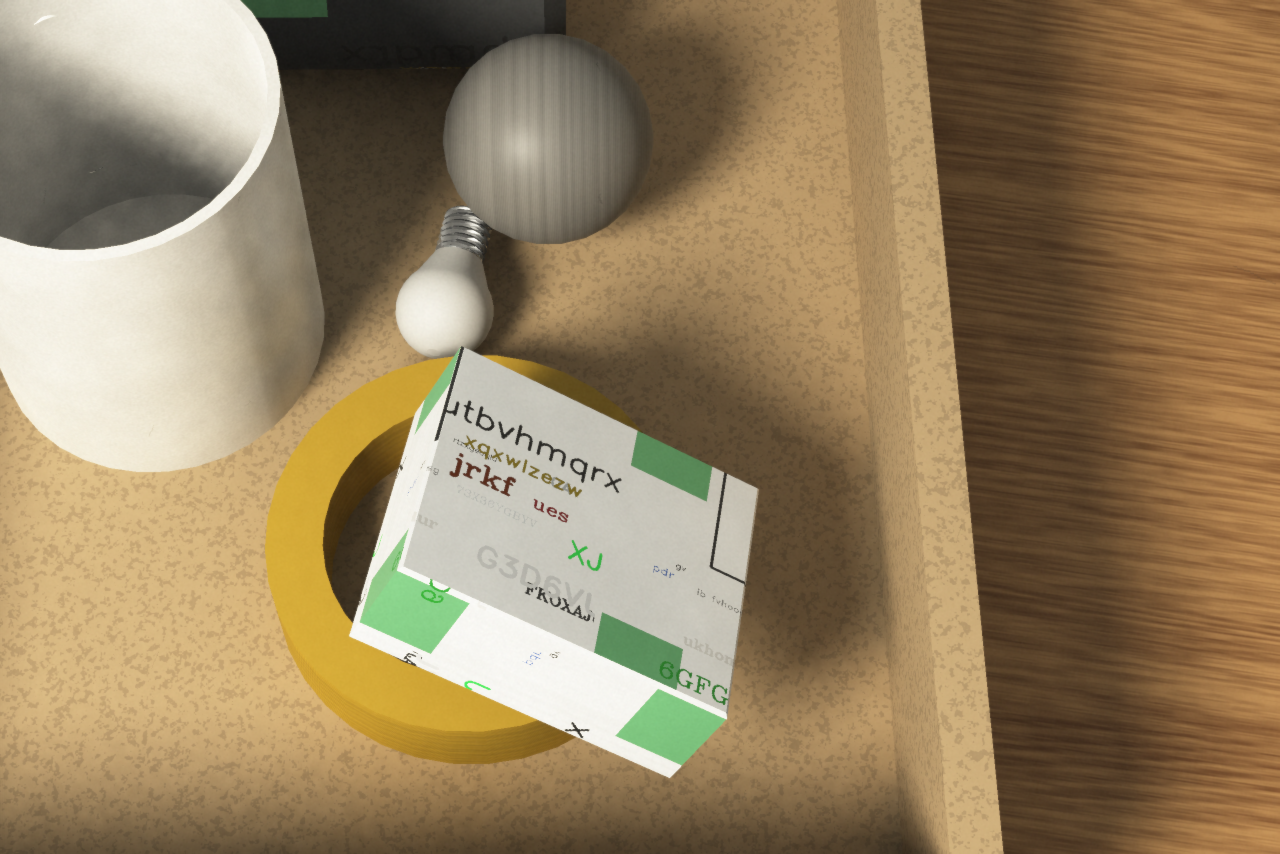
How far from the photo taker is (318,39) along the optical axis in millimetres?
655

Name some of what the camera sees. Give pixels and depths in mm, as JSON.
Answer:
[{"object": "box", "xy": [562, 565], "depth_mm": 535}, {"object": "ball", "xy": [548, 139], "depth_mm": 611}]

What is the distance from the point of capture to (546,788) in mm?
593

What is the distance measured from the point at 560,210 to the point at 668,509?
100mm

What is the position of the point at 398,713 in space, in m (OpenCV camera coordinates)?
(-0.059, 0.070, 0.576)

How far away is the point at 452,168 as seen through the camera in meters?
0.630

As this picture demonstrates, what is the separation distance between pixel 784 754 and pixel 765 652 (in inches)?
1.10

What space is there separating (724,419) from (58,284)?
0.616 ft

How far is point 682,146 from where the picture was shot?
0.683m

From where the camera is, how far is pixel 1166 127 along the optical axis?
0.693 m

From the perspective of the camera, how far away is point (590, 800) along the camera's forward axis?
59.2 cm

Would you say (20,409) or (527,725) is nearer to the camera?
(527,725)

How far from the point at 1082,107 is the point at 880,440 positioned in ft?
0.463

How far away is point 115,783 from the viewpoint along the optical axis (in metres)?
0.591

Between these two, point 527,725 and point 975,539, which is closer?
point 527,725

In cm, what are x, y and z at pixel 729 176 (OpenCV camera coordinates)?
(2.6, -7.2, 67.9)

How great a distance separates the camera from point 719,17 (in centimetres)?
70.5

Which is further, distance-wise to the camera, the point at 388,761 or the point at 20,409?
the point at 20,409
